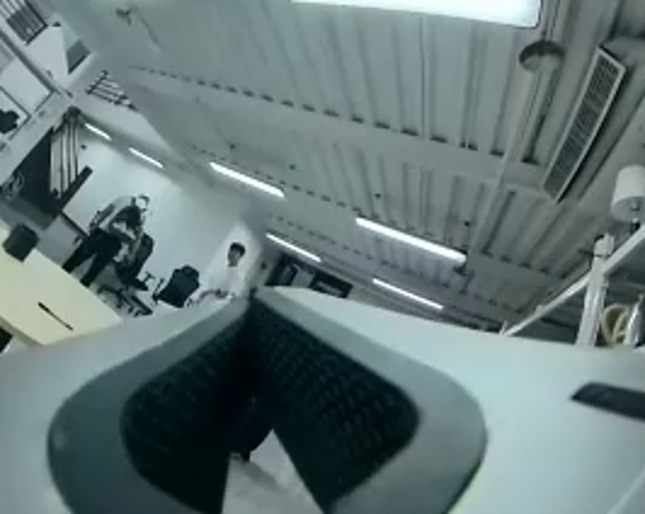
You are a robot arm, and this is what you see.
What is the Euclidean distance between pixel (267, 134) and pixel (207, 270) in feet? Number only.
8

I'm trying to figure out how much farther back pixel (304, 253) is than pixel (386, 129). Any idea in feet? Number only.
10

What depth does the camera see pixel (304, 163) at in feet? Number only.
14

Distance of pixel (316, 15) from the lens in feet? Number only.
7

